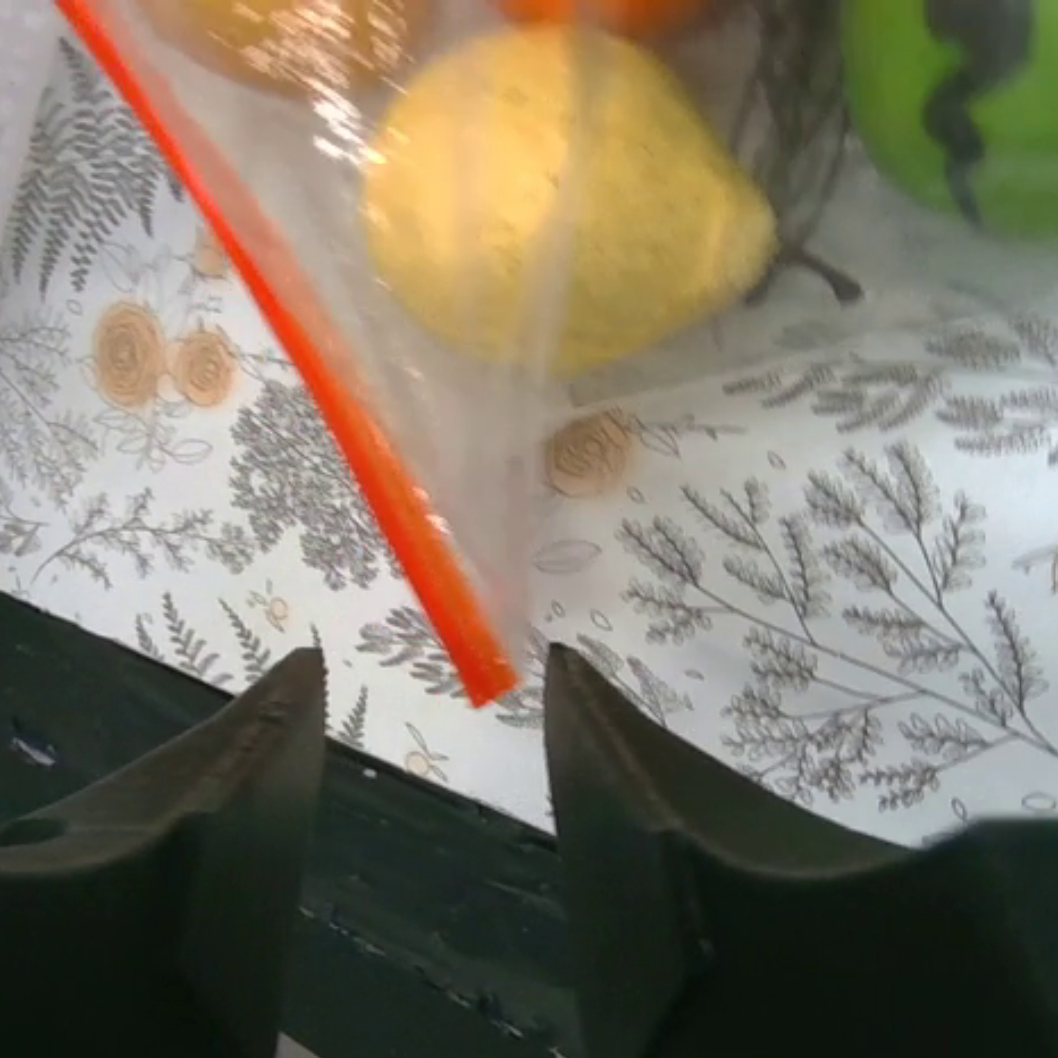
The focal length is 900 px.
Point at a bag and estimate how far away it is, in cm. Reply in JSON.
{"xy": [502, 216], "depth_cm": 17.0}
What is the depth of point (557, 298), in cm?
17.3
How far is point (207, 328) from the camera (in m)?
0.315
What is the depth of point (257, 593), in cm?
31.7
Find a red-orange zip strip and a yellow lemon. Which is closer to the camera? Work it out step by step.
Red-orange zip strip: at (321, 357), depth: about 20.9 cm
Yellow lemon: at (534, 135), depth: about 16.7 cm
Depths: 16.7 < 20.9
Closer: yellow lemon
